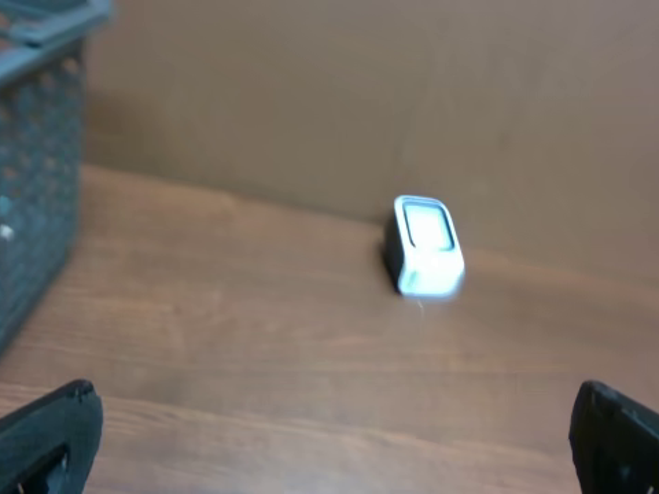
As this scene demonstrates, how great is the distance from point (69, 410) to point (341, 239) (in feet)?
1.973

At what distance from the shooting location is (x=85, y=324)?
45.0 centimetres

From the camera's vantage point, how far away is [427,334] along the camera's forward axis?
1.855 feet

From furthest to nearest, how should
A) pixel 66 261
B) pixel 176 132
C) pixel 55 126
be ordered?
pixel 176 132 > pixel 66 261 > pixel 55 126

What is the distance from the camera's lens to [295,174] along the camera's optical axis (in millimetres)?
692

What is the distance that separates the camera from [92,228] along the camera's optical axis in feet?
1.848

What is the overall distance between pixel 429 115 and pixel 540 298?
12.94 inches

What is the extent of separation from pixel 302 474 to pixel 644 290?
71.8 cm

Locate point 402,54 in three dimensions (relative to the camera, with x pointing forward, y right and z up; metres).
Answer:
(0.584, 0.096, 0.253)

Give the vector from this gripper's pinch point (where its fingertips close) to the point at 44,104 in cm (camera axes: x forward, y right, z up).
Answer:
(24.2, -21.6, 14.2)

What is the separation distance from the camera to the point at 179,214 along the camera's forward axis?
0.630 m

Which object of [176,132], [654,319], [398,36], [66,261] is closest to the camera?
[66,261]

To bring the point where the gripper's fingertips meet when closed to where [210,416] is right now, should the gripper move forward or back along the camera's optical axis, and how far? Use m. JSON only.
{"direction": "forward", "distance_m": 0.314}

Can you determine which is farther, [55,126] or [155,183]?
[155,183]

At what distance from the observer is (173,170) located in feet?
2.268

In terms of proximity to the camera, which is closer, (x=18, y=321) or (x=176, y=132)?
(x=18, y=321)

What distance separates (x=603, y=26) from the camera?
560 mm

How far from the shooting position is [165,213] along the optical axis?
625 mm

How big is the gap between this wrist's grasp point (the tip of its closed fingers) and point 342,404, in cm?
38.1

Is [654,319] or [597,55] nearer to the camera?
[597,55]

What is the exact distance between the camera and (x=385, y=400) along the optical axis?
0.470 m

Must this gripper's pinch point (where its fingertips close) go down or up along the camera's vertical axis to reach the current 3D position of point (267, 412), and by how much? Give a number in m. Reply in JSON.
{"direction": "down", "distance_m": 0.124}

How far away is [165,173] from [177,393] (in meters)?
0.390

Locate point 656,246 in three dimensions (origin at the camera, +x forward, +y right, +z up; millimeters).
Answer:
(768, 570, 1)

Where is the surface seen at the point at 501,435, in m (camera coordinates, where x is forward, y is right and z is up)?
(0.470, 0.183, -0.201)

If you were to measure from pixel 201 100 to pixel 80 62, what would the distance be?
264 millimetres

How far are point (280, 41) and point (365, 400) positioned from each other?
0.452 metres
